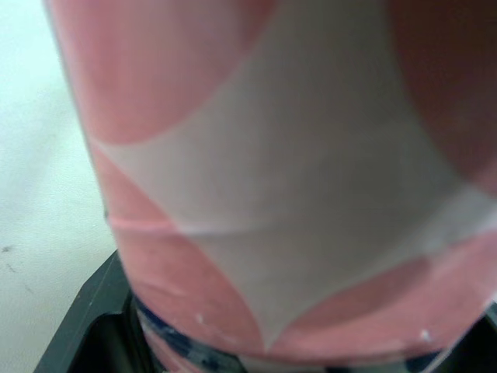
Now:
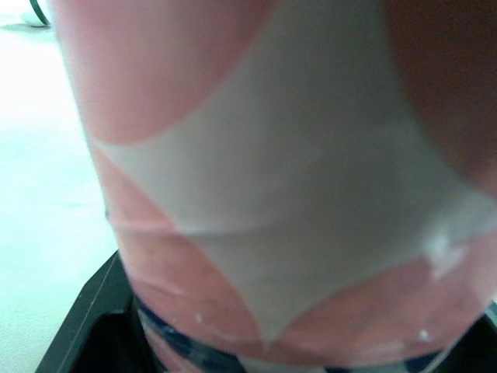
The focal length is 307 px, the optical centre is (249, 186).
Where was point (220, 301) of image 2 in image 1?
moved
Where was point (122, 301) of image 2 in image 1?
on the gripper
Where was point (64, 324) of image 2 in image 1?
on the gripper
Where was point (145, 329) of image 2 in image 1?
on the gripper
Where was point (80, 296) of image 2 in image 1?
on the gripper
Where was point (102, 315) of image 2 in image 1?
on the gripper
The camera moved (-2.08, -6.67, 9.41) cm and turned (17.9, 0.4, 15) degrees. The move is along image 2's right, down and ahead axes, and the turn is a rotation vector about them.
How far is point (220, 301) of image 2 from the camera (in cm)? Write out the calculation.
Same point in image 1: it moved, so can't triangulate
Estimated depth ≈ 5.0 cm
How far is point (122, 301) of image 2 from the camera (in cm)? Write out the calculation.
Same point in image 1: it moves with the camera, so can't triangulate
Estimated depth ≈ 6.2 cm
